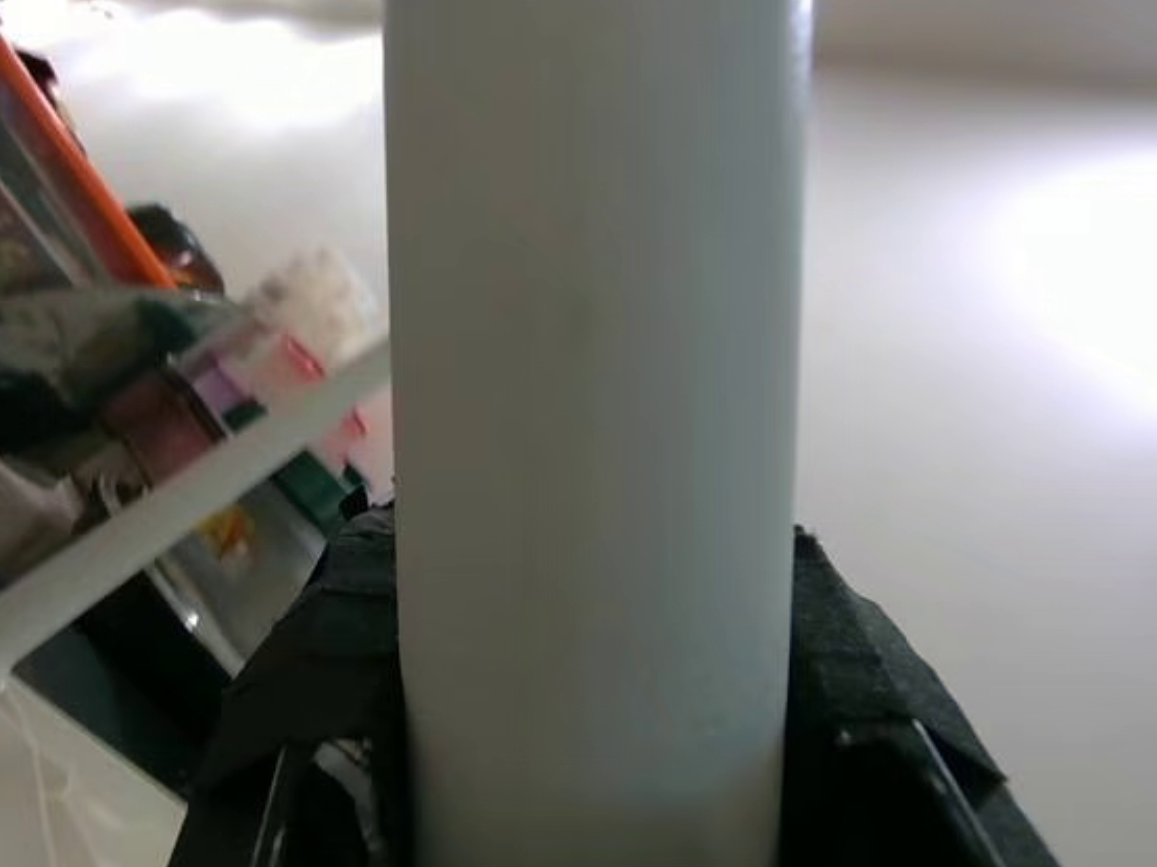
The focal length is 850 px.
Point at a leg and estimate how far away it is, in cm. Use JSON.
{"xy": [592, 414], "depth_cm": 5.6}
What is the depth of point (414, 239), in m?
0.060
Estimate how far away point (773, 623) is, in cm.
6.0
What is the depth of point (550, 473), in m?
0.056
